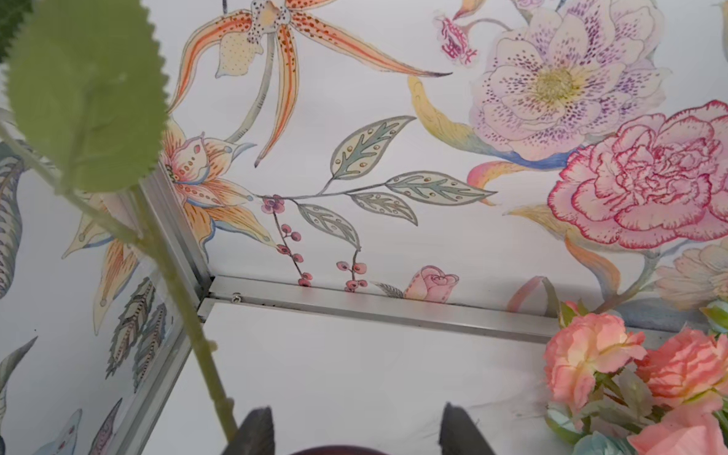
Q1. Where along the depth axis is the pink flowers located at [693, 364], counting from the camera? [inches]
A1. 10.7 inches

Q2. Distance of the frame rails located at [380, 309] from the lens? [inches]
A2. 17.6 inches

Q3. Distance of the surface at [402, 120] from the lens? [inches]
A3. 12.4 inches

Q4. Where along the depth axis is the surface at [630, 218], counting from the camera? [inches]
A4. 13.2 inches

